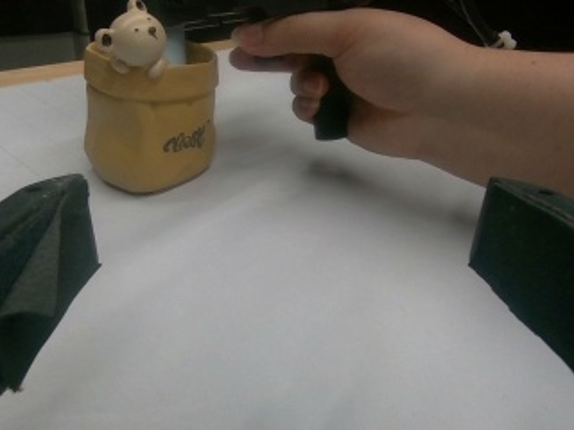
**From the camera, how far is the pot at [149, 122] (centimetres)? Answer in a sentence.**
Relative to the camera, the pot at [149, 122] sits at a depth of 21.0 centimeters.

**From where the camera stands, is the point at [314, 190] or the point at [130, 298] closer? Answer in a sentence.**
Of the point at [314, 190] and the point at [130, 298], the lower depth value goes to the point at [130, 298].

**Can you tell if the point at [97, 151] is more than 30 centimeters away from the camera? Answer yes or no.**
No.

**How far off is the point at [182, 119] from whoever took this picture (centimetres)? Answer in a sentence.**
The point at [182, 119] appears at a camera distance of 22.2 centimeters.

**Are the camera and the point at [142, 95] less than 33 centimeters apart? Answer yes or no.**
Yes.

